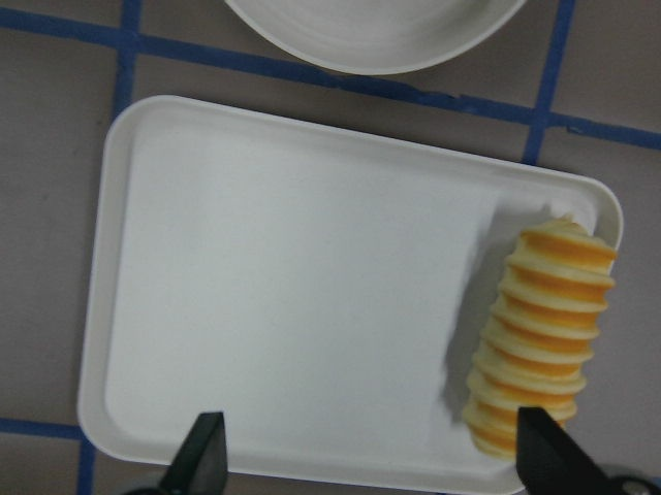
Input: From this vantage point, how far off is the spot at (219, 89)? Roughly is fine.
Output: Roughly 27 cm
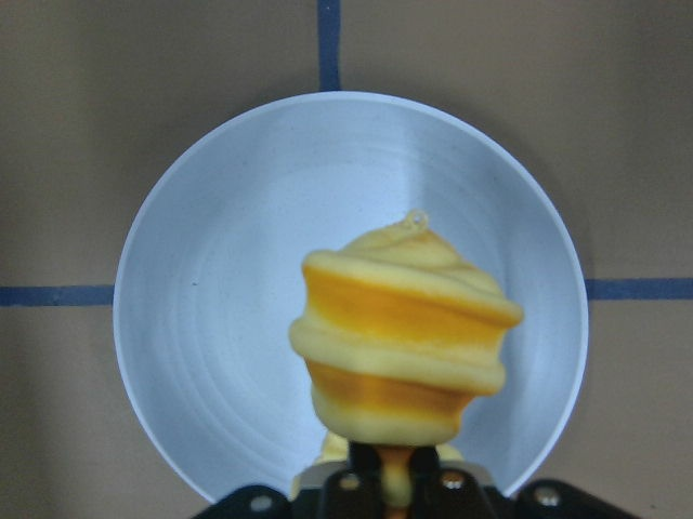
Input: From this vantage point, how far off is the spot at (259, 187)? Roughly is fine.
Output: Roughly 23 cm
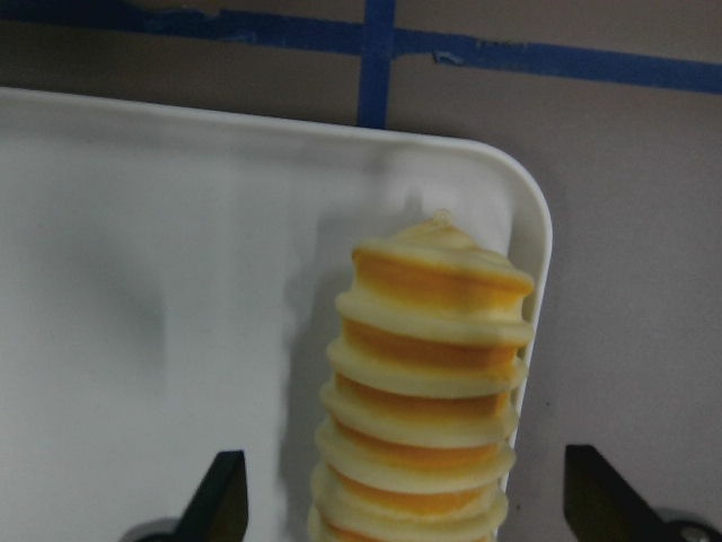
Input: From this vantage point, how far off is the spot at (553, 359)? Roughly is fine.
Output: Roughly 20 cm
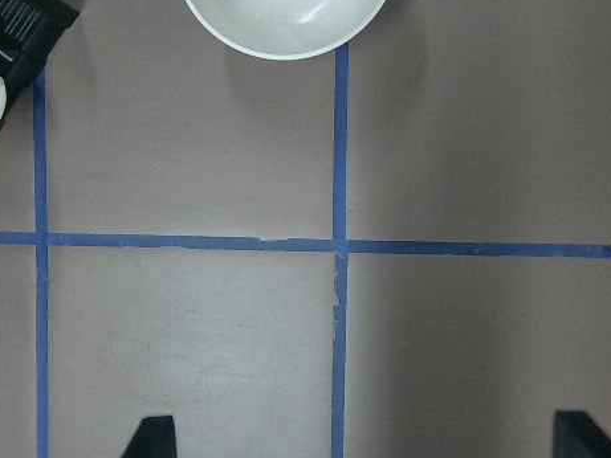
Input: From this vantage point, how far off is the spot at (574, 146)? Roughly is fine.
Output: Roughly 45 cm
